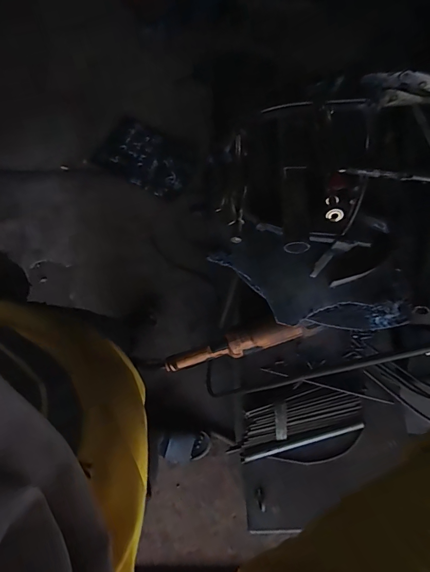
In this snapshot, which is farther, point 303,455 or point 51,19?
point 51,19

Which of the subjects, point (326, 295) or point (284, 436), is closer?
point (326, 295)

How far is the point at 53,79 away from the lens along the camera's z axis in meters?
1.59

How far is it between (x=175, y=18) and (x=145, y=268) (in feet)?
3.46

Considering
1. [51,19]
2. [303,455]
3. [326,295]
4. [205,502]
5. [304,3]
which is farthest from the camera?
[304,3]

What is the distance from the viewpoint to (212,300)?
1.32 metres

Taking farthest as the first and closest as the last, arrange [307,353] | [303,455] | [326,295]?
1. [307,353]
2. [303,455]
3. [326,295]

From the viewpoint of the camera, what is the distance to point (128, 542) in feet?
0.92

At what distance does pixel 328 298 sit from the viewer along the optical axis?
1.608ft

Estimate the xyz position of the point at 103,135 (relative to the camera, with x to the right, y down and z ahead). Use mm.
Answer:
(-486, -659, 1642)

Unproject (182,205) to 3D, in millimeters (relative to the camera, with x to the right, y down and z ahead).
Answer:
(-119, -298, 1394)

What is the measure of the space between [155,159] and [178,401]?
94.1 centimetres

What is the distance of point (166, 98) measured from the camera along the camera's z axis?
164.7cm

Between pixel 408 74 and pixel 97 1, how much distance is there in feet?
5.18

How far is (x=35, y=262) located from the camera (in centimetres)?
138.7

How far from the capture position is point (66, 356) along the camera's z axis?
0.31 metres

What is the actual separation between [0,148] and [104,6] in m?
0.72

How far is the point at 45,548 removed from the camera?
180 mm

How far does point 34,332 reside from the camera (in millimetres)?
305

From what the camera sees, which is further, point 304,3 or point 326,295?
point 304,3

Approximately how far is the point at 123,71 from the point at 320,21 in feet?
3.11

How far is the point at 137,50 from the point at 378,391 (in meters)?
1.62

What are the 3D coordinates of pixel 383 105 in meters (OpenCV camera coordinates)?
(0.206, -0.220, 0.459)
